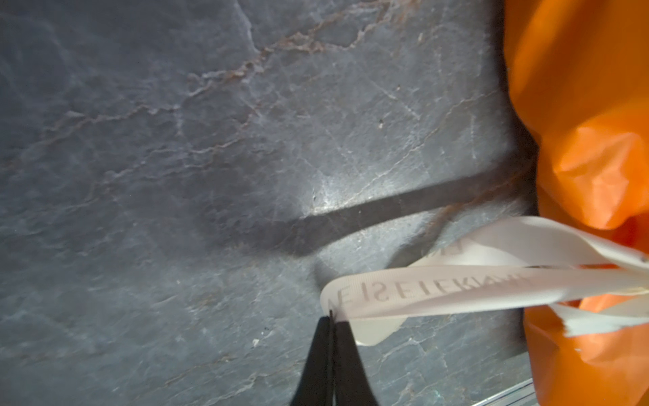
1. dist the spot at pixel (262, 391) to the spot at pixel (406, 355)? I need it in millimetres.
~108 millimetres.
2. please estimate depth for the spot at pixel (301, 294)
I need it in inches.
~5.0 inches.
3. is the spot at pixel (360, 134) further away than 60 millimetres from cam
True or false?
True.
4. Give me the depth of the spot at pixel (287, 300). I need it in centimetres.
~12.6 centimetres.
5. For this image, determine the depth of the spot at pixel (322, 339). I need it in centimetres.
~7.8 centimetres.
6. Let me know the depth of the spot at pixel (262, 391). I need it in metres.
~0.151 metres.
